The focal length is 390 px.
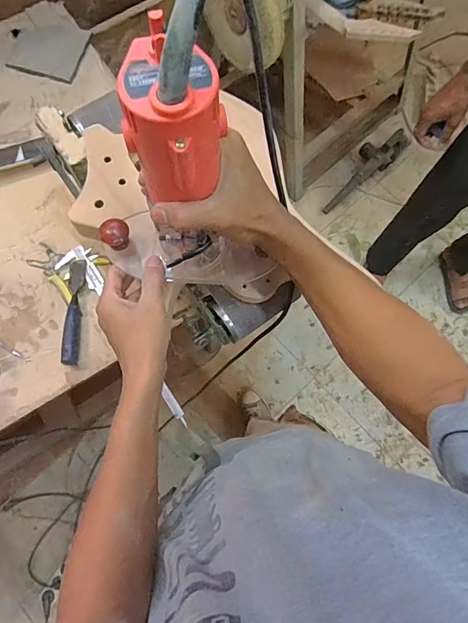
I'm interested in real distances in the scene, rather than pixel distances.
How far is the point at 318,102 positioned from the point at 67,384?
4.714 ft

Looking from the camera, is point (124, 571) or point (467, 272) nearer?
point (124, 571)

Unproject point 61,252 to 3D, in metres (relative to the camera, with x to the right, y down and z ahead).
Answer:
(-0.351, -0.119, 0.784)

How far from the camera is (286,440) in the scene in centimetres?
46.2

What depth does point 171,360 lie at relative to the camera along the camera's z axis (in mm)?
1442

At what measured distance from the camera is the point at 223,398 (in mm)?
1379

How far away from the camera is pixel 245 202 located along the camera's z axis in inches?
13.17

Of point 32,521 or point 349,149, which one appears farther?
point 349,149

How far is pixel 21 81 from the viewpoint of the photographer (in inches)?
34.84

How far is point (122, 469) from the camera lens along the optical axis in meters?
0.352

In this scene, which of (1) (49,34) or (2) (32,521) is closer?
(1) (49,34)

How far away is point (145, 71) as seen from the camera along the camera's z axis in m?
0.250

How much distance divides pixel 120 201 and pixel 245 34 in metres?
0.756

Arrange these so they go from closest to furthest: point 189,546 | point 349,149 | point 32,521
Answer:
point 189,546
point 32,521
point 349,149

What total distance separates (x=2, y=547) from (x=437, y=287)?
177.2 centimetres

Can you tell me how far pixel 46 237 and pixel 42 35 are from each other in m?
0.529

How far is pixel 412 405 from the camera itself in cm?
36.5

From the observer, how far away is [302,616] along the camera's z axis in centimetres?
21.4

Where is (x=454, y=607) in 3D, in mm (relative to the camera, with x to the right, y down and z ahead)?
(106, 143, 186)

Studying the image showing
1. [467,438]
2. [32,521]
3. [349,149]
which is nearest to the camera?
[467,438]

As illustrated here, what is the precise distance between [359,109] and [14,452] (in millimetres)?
1814

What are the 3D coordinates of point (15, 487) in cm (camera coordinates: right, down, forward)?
(-71.9, 57.9, 124.4)

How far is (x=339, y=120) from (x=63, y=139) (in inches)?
53.59
